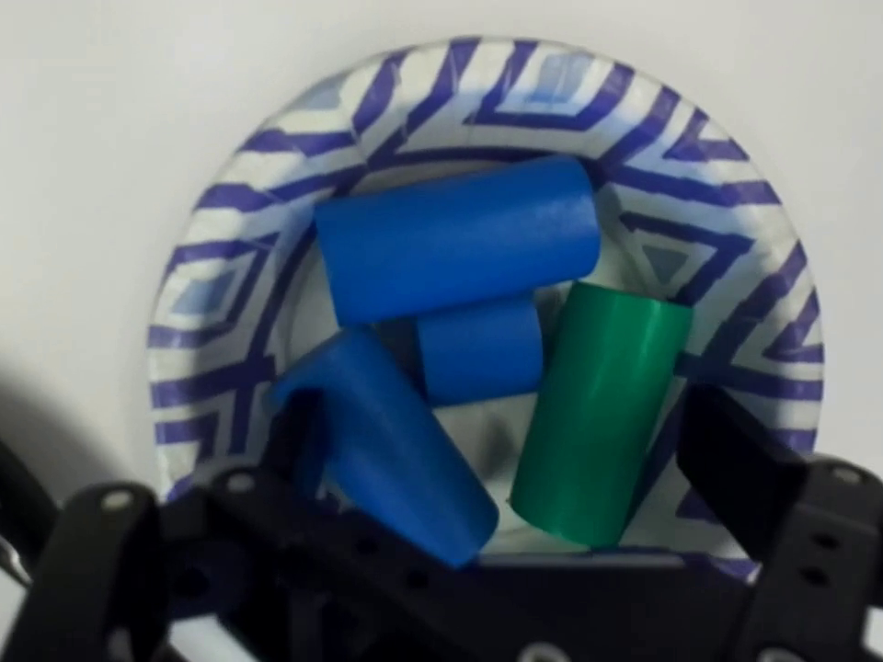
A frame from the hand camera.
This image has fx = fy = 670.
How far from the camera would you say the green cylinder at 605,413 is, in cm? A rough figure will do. It's roughly 16 centimeters from the lens.
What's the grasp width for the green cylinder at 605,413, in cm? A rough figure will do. I'd put it at 3 centimeters.
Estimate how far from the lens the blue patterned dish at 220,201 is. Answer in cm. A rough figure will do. It's 14 centimeters away.
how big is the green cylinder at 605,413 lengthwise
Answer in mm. My estimate is 61 millimeters.
